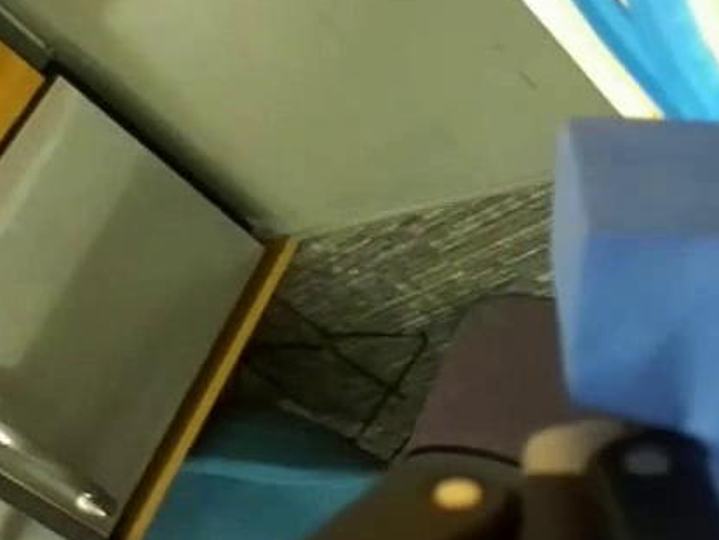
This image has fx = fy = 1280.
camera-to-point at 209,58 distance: 7.7 feet.
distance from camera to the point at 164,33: 7.7 feet.
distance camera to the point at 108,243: 8.3 feet.
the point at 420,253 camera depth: 8.2 feet.
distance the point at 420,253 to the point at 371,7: 2.0 feet.
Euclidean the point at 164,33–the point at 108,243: 1.4 feet.
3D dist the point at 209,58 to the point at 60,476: 2.6 feet.
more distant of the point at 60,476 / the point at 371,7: The point at 60,476.
